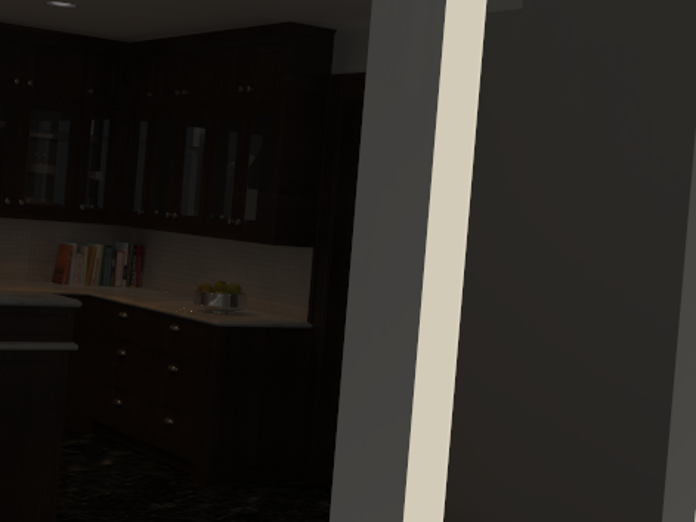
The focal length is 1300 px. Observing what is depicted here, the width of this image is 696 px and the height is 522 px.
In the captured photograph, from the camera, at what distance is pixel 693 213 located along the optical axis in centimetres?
215

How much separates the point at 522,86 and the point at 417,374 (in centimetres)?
468

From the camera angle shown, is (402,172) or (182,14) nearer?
(402,172)

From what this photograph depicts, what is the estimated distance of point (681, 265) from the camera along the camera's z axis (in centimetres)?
537

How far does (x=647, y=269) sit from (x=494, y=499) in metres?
1.41

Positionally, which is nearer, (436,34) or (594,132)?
(436,34)

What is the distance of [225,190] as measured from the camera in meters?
7.77

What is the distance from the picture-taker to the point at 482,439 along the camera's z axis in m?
6.30

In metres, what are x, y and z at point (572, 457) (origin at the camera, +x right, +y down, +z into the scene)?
(0.99, 0.87, 5.82)

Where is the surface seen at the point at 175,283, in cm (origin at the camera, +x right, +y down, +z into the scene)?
(-117, 15, 882)

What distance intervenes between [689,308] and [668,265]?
337cm

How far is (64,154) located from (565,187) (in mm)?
3981

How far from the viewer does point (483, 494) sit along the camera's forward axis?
6.27 m

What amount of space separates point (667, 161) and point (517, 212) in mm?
903

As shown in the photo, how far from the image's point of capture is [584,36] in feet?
19.2

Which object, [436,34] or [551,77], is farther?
[551,77]

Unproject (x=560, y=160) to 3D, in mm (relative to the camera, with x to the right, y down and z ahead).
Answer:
(968, -458, 5951)

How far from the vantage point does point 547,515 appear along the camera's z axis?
5.93 metres

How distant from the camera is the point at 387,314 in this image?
170 cm

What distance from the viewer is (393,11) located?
1.72 m

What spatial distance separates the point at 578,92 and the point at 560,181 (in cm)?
41

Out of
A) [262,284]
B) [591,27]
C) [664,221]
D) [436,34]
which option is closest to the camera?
[436,34]

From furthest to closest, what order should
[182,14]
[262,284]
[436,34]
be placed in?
[262,284] → [182,14] → [436,34]
